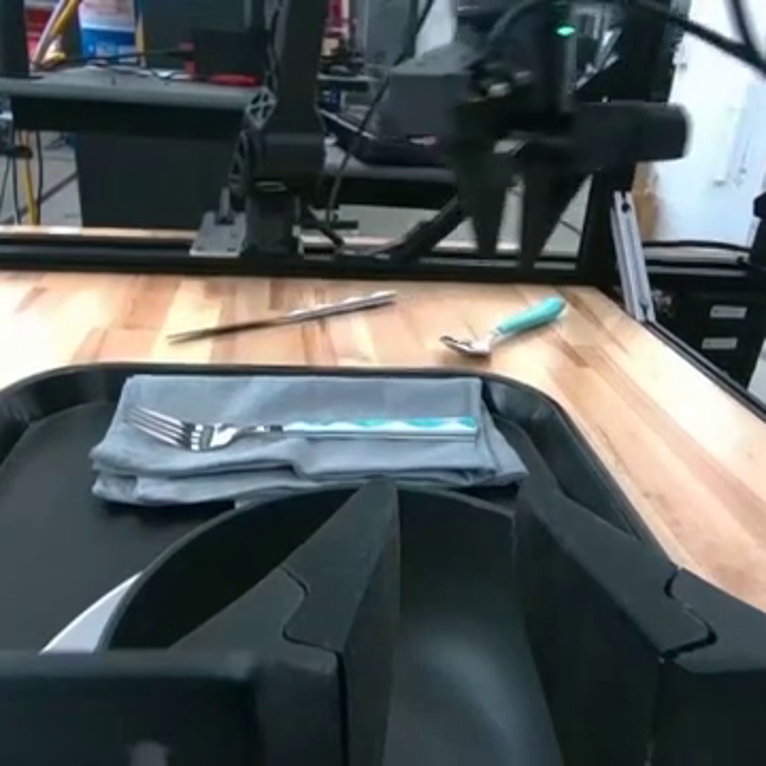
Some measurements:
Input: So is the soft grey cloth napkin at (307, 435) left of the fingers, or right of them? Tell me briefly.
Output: Confirmed: left.
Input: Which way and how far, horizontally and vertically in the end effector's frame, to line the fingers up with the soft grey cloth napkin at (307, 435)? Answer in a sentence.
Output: It's 6.2cm to the left and 10.7cm down in the gripper's frame.
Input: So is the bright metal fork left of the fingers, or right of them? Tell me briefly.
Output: Confirmed: left.
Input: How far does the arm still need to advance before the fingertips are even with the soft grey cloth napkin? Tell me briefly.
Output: I'd say 27.3cm.
